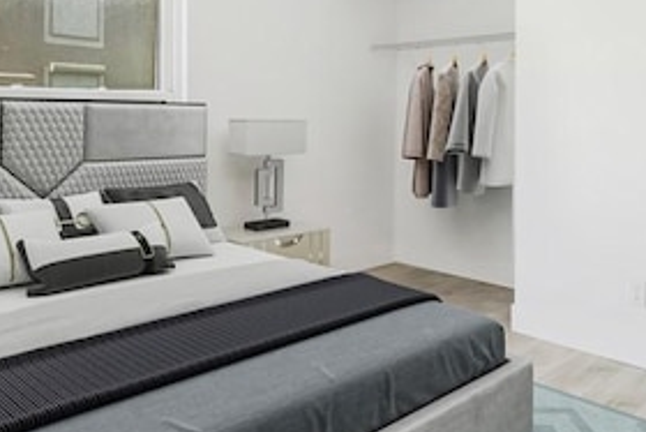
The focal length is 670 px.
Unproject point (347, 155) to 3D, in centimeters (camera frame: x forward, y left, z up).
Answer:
(490, -17, 46)

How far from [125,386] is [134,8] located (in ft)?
8.75

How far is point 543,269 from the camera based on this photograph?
3.66 meters

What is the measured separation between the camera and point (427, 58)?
4860 mm

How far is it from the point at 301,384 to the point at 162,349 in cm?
42

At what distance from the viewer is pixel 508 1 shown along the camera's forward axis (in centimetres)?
432

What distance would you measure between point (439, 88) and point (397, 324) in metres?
2.28

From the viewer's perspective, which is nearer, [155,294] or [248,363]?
[248,363]

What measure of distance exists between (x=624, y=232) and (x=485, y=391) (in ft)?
4.83

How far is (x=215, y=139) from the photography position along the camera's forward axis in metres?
4.11

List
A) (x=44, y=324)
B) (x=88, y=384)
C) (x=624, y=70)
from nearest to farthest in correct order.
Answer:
(x=88, y=384) → (x=44, y=324) → (x=624, y=70)

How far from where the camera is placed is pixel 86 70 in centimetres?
361

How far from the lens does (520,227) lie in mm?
3724

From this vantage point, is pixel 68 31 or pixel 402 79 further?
pixel 402 79

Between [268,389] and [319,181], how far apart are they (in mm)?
3027

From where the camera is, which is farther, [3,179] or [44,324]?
[3,179]

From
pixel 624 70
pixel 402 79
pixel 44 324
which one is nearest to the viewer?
pixel 44 324

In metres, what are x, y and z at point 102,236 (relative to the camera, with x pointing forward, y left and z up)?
(2.77, 0.89, -0.07)

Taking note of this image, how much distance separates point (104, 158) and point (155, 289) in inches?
50.0

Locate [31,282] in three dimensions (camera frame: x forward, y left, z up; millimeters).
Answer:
(2644, 1114, -238)

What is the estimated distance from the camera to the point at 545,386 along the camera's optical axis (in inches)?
121

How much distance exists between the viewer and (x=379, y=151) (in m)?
5.12

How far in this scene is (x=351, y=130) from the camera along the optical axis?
16.0 ft
